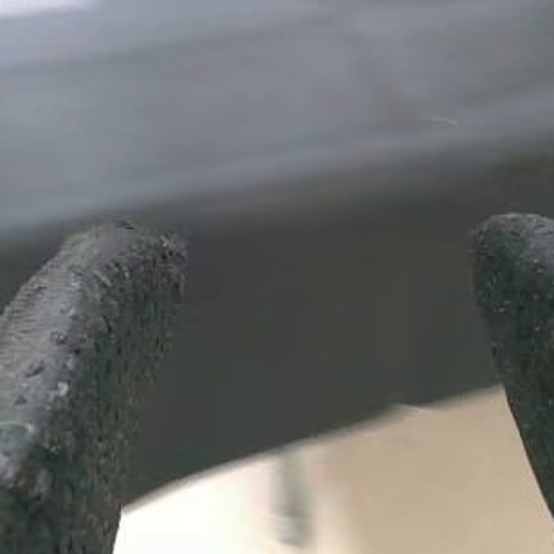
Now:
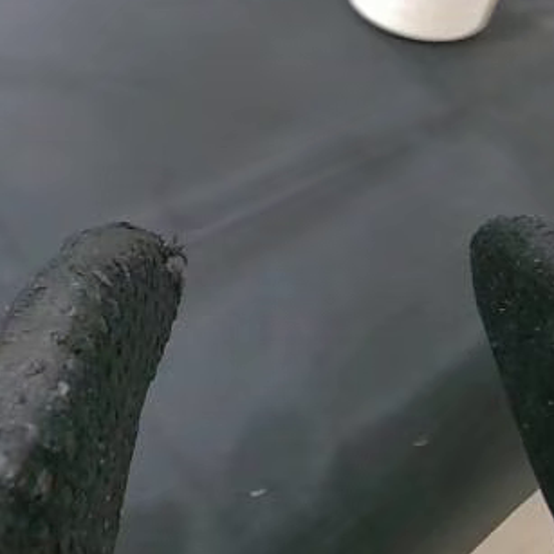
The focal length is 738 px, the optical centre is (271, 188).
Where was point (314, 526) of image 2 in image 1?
[430, 163]
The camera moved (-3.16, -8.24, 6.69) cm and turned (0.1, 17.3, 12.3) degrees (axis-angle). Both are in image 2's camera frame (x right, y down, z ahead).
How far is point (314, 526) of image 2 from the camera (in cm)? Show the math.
Match in image 1: (430, 163)
Lens distortion: small
Without the rotation = (430, 163) rotated by (-0.1, -17.3, -12.3) degrees = (198, 156)
Parallax in y = 156 - 526 = -370 px
Pixels from centre = 156 - 188 = -32 px
Depth = (focal length × move down - pixels from centre × move ahead) / parallax = (738 × (-8.24) - (-32) × 6.69) / (-370) = (-6081.12 - (-214.08)) / (-370) = -5867.04 / (-370) = 15.9 cm
